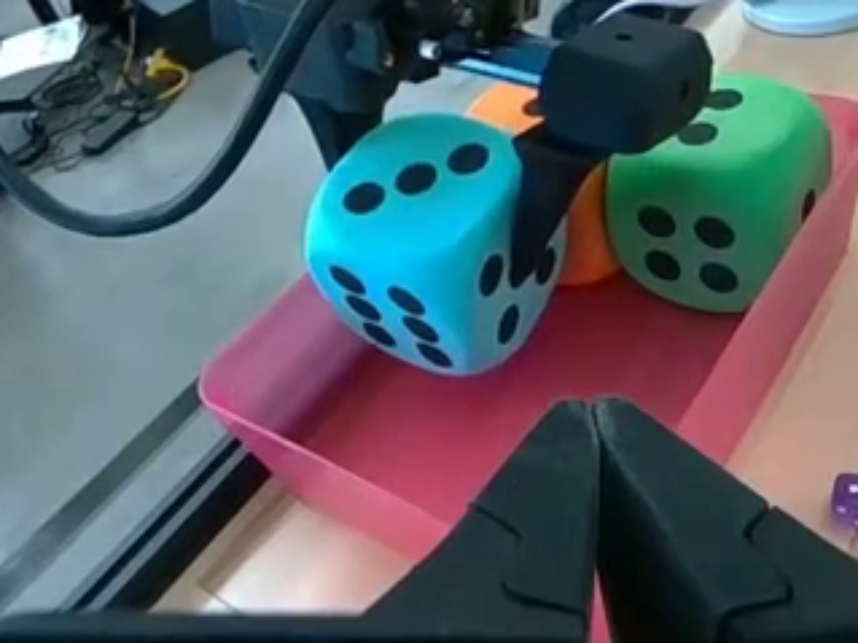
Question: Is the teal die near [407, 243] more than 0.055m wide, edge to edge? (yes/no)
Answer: yes

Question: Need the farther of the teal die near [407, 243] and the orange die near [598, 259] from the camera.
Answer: the orange die

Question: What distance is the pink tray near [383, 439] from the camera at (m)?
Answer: 0.384m

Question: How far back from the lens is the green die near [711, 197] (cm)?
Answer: 34.9cm

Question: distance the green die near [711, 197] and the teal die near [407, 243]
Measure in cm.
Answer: 12.4cm

